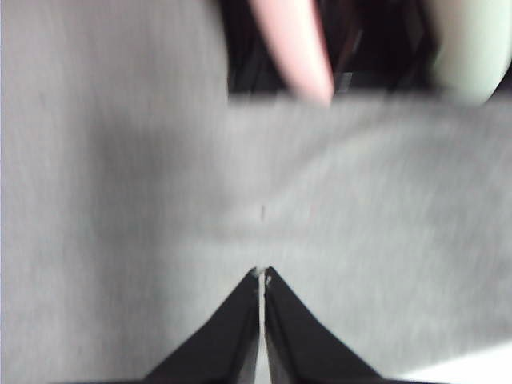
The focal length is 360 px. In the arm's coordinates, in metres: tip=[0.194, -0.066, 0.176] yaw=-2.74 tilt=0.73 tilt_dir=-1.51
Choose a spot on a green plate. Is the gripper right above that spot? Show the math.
Green plate: pixel (472, 48)
Where the gripper would land: (203, 297)
Error right in the picture ≈ 0.160 m
Error up in the picture ≈ 0.158 m
Picture right, in the arm's axes = (cos(yaw), sin(yaw)) = (cos(-2.74), sin(-2.74)) = (-0.920, -0.391)
Picture up, in the arm's axes = (-sin(yaw), cos(yaw)) = (0.391, -0.920)
Move = error right × picture right + error up × picture up = 0.160 × (-0.920, -0.391) + 0.158 × (0.391, -0.920) = (-0.085, -0.208) m
New position = tip + move = (0.194, -0.066) + (-0.085, -0.208) = (0.109, -0.274) m
Length of the move = √((-0.085)² + (-0.208)²) = 0.225 m
Lined up (within 0.02 m)? 0.225 ≥ 0.02, so no
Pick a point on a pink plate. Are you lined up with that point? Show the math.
Pink plate: pixel (292, 44)
Where the gripper would land: (203, 297)
Error right in the picture ≈ 0.031 m
Error up in the picture ≈ 0.137 m
Picture right, in the arm's axes = (cos(yaw), sin(yaw)) = (cos(-2.74), sin(-2.74)) = (-0.920, -0.391)
Picture up, in the arm's axes = (-sin(yaw), cos(yaw)) = (0.391, -0.920)
Move = error right × picture right + error up × picture up = 0.031 × (-0.920, -0.391) + 0.137 × (0.391, -0.920) = (0.025, -0.138) m
New position = tip + move = (0.194, -0.066) + (0.025, -0.138) = (0.219, -0.204) m
Length of the move = √(0.025² + (-0.138)²) = 0.140 m
Lined up (within 0.02 m)? 0.140 ≥ 0.02, so no
